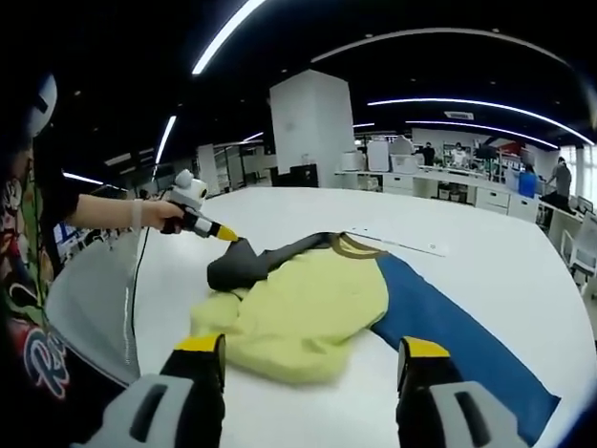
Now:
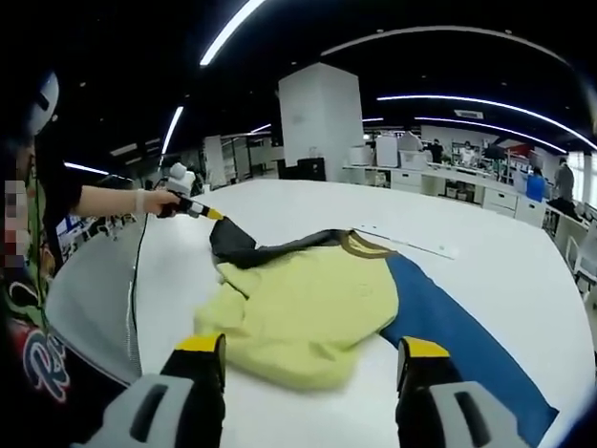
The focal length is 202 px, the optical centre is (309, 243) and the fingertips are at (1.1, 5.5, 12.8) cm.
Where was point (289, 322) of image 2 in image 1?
[282, 320]
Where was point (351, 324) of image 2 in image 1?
[342, 321]
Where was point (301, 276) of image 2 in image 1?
[293, 277]
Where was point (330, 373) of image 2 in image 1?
[323, 367]
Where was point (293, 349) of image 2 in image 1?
[285, 344]
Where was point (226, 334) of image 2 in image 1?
[225, 334]
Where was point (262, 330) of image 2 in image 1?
[255, 327]
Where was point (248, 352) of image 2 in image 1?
[241, 347]
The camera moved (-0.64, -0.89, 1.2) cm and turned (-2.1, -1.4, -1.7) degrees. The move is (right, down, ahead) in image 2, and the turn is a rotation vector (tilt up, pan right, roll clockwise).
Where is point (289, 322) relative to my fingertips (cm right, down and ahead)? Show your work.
Match in image 1: (282, 320)
Lens distortion: small
Without the rotation = (282, 320) rotated by (2.1, 1.4, 1.7) degrees = (285, 311)
Disparity in y = 311 - 322 = -11 px
Pixels from centre = 311 - 243 = 68 px
Depth = (focal length · move down - pixels from centre · move ahead) / disparity = (202 · (-0.89) - 68 · 1.2) / (-11) = (-179.78 - 81.6) / (-11) = -261.38 / (-11) = 23.8 cm
Right of the camera ≈ -2.4 cm
Down from the camera ≈ 9.8 cm
Offset = (right, down, depth) - fingertips = (-2.4, 9.8, 23.8) - (1.1, 5.5, 12.8) = (-3.5, 4.3, 11.0) cm
Between the fingers? no
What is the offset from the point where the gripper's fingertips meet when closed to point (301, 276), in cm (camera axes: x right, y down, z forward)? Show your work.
Match in image 1: (293, 277)
Lens distortion: small
Without the rotation = (293, 277) rotated by (2.1, 1.4, 1.7) degrees = (297, 269)
Disparity in y = 269 - 276 = -7 px, too small to triangulate
Depth ≈ 35.0 cm
Right of the camera = (x - centre x) · depth / focal length = (301 - 309) · 35.0 / 202 = -1.4 cm
Down from the camera = (y - centre y) · depth / focal length = (276 - 243) · 35.0 / 202 = 5.7 cm
Offset = (right, down, depth) - fingertips = (-1.4, 5.7, 35.0) - (1.1, 5.5, 12.8) = (-2.5, 0.2, 22.2) cm
Between the fingers? no
